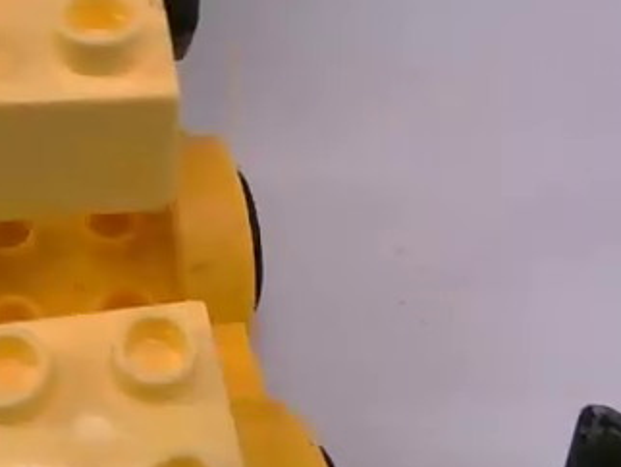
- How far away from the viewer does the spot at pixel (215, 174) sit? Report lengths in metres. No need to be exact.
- Approximately 0.11 metres.
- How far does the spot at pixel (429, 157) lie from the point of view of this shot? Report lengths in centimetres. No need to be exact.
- Approximately 17 centimetres.
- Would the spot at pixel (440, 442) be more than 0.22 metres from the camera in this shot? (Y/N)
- N.
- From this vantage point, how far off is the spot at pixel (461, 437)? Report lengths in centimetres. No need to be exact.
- Approximately 14 centimetres.
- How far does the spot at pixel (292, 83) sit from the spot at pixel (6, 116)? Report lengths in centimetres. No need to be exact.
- Approximately 11 centimetres.
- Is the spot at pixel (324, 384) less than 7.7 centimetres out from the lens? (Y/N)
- N.
